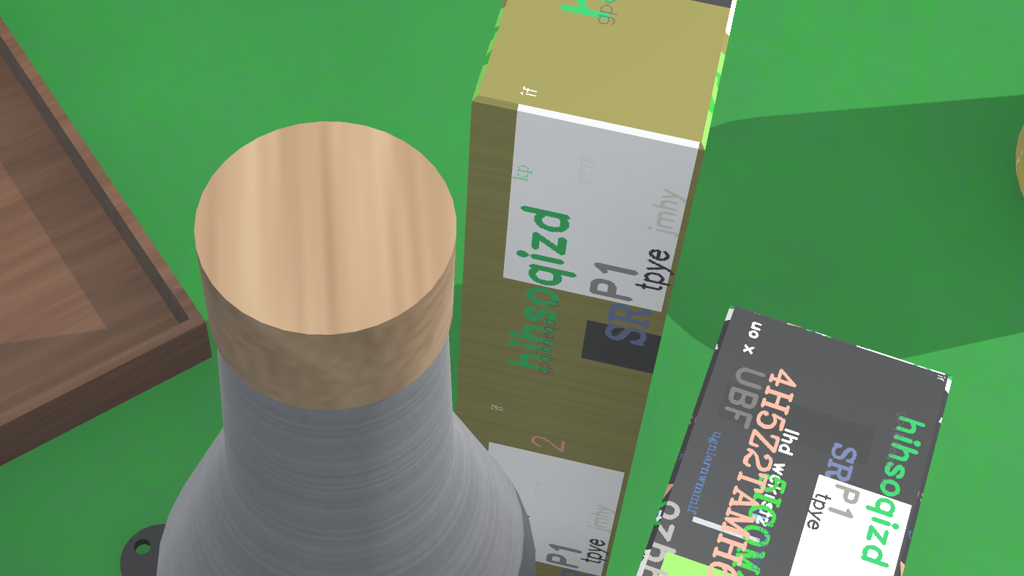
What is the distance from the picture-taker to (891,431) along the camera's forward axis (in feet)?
0.886

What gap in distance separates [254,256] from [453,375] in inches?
10.31

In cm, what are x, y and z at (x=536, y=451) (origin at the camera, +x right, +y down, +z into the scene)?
(0.5, 3.5, 37.6)

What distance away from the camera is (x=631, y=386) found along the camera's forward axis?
1.134ft

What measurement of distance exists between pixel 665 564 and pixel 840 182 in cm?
26.4

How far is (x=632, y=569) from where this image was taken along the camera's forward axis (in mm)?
432

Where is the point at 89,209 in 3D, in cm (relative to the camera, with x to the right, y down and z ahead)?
(-11.5, -2.1, 47.9)

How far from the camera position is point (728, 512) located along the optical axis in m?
0.261

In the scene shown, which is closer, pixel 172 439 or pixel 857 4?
pixel 172 439

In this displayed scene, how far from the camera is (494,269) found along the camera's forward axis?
1.059 ft

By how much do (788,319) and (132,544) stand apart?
18.1 centimetres

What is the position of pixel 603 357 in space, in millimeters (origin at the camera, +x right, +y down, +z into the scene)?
(18, 13, 339)

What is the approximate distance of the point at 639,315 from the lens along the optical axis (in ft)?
1.064

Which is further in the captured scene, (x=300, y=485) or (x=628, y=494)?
(x=628, y=494)

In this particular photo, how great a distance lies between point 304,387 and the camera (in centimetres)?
20.4

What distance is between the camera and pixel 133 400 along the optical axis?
0.450 meters

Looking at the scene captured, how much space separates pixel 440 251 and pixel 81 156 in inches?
11.49

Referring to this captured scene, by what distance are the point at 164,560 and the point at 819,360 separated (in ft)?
0.351

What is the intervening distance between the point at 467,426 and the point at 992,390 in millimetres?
164

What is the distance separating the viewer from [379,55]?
0.517 metres

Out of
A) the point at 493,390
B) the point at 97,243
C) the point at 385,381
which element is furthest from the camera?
the point at 97,243

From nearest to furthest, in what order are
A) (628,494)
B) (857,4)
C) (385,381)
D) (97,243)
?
1. (385,381)
2. (628,494)
3. (97,243)
4. (857,4)
